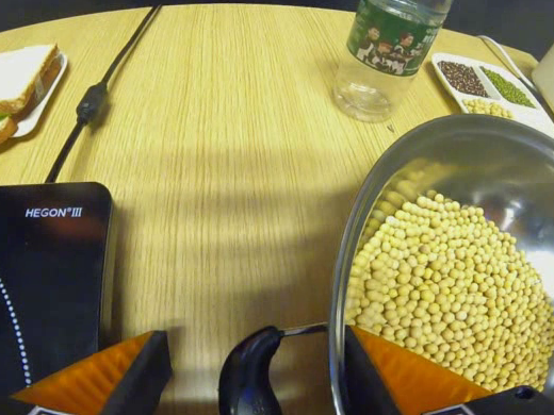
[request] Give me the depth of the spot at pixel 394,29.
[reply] 7.7in.
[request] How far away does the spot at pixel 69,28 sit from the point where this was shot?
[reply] 12.9in.
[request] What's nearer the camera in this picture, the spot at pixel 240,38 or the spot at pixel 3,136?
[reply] The spot at pixel 3,136.
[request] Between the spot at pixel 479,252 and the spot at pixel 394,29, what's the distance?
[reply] 7.1in.
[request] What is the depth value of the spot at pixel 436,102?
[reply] 12.3in.
